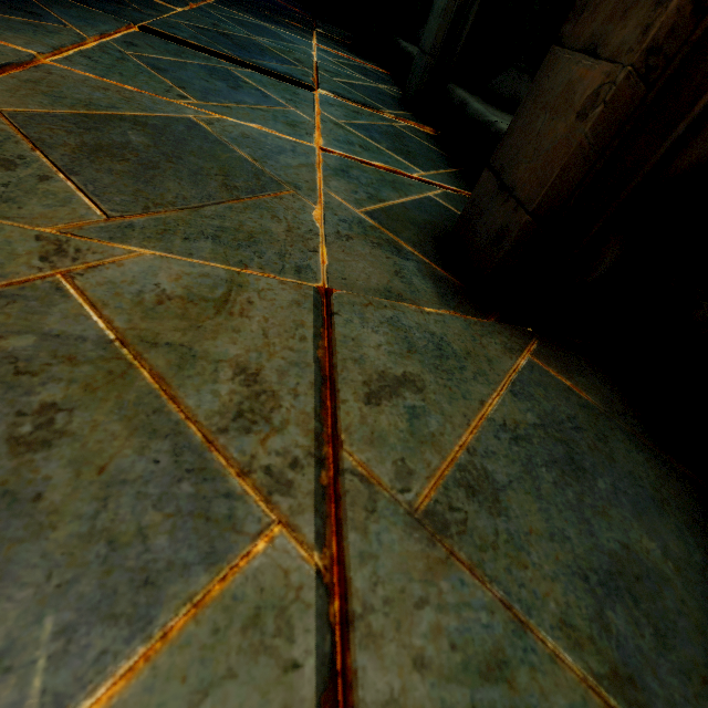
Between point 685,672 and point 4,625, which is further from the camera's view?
point 685,672

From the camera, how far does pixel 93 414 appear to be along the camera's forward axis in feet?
1.74

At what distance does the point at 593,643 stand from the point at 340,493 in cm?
44

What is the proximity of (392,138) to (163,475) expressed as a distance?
2304 millimetres

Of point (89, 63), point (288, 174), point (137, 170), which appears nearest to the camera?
point (137, 170)

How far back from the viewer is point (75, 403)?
0.53m

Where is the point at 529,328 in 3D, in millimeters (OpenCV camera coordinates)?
(547, -81, 1104)

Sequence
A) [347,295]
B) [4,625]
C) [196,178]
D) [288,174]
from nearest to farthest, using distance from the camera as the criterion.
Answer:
[4,625], [347,295], [196,178], [288,174]

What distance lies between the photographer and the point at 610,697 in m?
0.49

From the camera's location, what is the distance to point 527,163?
39.4 inches

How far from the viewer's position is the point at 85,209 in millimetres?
861

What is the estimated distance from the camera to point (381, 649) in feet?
1.46

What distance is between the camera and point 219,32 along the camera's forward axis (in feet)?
8.68

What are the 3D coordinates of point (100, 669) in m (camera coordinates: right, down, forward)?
(-0.26, 0.32, 0.36)

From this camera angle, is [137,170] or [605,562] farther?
[137,170]

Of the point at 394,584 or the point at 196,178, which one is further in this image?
the point at 196,178

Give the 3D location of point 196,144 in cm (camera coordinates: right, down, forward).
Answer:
(-57, -76, 129)

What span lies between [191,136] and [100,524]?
1.38 m

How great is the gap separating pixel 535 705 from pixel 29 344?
899 millimetres

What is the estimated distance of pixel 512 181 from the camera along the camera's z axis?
1.05m

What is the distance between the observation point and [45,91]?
1209 mm

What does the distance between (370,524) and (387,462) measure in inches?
4.5

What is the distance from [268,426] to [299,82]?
2653mm
